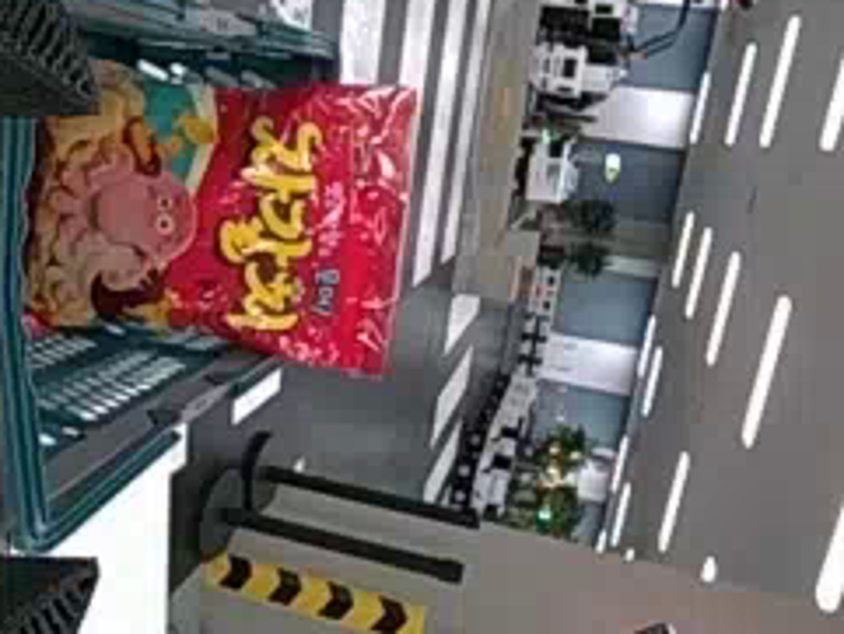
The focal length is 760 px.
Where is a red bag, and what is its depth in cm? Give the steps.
Location: (218, 197)
Edge pixels: (204, 327), (230, 91)
Apparent size = √((230 - 204)² + (327 - 91)²) = 237 px
Actual size ≈ 14.1 cm
Distance = focal length × actual size / apparent size = 760 × 14.1 / 237 = 45.2 cm
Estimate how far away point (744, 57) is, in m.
9.849
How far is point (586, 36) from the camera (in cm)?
848.8
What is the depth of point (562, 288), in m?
14.194
